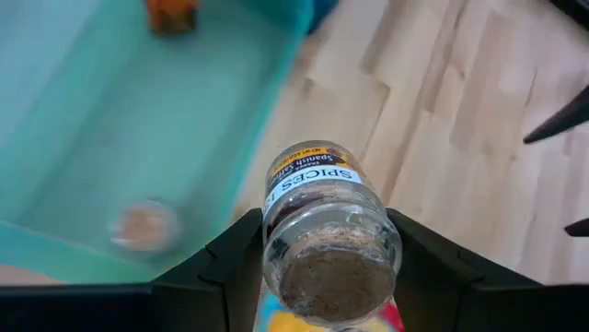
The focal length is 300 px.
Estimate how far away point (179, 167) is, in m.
0.254
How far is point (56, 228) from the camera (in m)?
0.222
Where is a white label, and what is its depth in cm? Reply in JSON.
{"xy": [328, 171], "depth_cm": 9.2}
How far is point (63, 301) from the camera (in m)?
0.035
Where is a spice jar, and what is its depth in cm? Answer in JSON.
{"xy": [332, 240], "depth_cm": 7.1}
